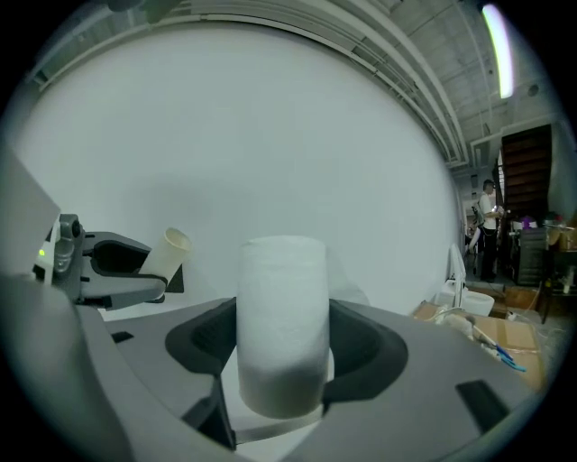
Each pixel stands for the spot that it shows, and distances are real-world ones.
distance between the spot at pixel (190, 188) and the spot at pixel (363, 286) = 59.9 centimetres
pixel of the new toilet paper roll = (280, 316)
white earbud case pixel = not visible
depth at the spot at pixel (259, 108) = 33.6 centimetres
